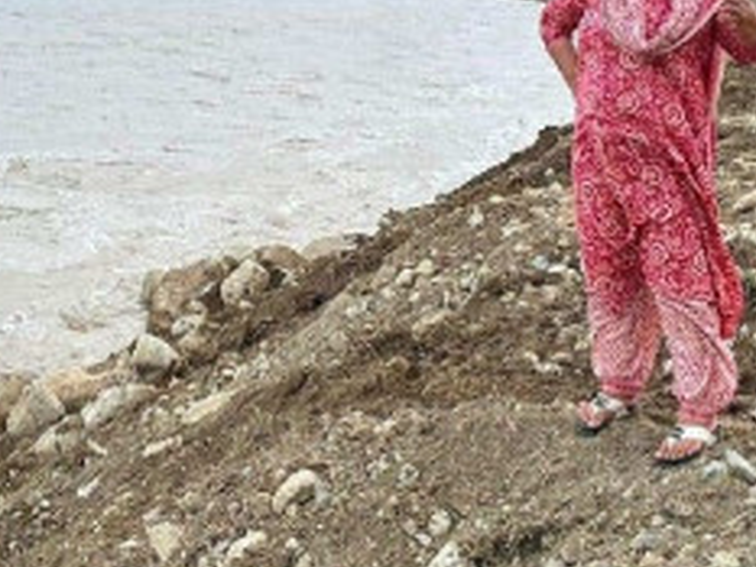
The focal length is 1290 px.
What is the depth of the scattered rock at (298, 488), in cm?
398.6
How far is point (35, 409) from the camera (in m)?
6.215
